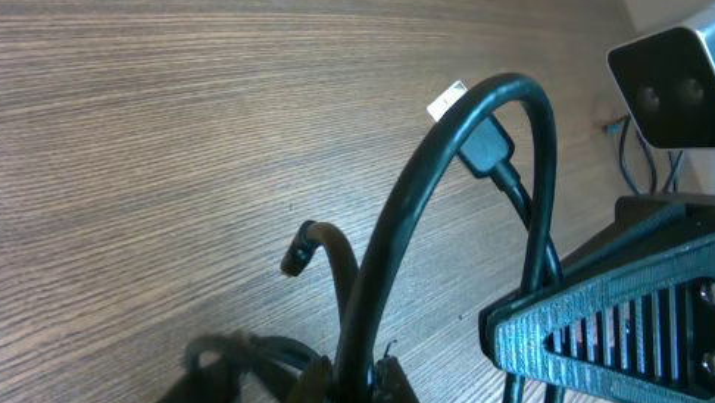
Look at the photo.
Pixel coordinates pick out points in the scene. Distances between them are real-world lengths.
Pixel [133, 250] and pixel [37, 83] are 3.4 inches apart.
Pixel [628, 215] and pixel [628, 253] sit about 1.2 inches from each other.
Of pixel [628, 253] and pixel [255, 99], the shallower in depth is pixel [628, 253].
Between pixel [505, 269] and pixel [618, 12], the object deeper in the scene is pixel [618, 12].
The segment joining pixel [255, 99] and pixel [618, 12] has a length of 27.6 inches.
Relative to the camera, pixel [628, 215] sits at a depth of 6.7 inches.
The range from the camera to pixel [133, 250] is 8.5 inches.
